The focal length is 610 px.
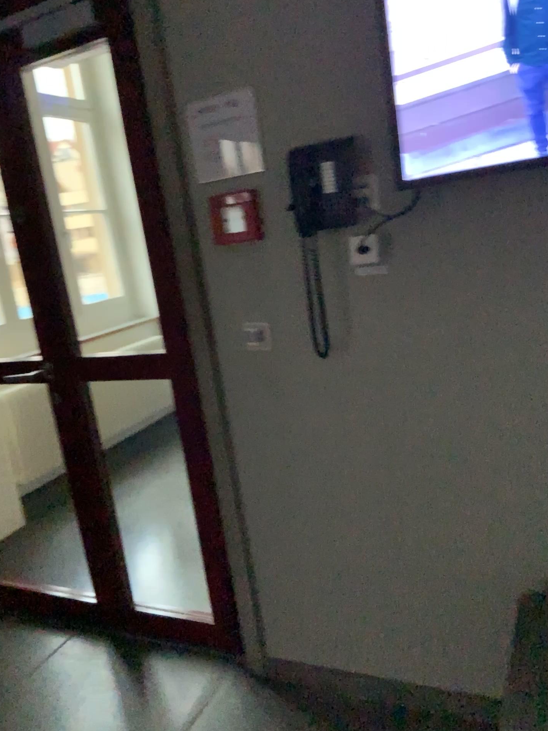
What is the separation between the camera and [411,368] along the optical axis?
161 centimetres

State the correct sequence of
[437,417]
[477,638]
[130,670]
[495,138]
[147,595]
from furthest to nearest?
[147,595] → [130,670] → [477,638] → [437,417] → [495,138]

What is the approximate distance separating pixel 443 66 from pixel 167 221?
0.90 m

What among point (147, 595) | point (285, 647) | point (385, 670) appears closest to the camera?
point (385, 670)

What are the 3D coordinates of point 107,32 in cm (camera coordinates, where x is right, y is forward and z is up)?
(-46, 168, 92)

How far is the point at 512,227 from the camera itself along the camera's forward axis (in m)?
1.41

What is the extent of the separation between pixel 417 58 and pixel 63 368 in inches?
59.8

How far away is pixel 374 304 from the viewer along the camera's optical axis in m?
1.61

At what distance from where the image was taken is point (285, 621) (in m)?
2.00

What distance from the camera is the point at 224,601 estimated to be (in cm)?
212

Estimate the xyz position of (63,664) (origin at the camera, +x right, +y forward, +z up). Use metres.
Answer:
(-0.77, 2.25, -1.09)

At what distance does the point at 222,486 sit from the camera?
196 cm

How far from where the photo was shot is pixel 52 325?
220 centimetres

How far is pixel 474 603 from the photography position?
66.9 inches

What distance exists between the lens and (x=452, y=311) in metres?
1.52

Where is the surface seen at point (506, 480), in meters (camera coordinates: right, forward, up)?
(0.59, 1.56, -0.29)

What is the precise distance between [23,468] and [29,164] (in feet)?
7.35

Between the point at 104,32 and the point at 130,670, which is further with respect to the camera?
the point at 130,670

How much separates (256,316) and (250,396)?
248 mm

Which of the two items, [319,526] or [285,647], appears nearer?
[319,526]

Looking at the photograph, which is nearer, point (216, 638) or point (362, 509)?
point (362, 509)

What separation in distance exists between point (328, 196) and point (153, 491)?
2650 millimetres

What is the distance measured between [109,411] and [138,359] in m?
2.62
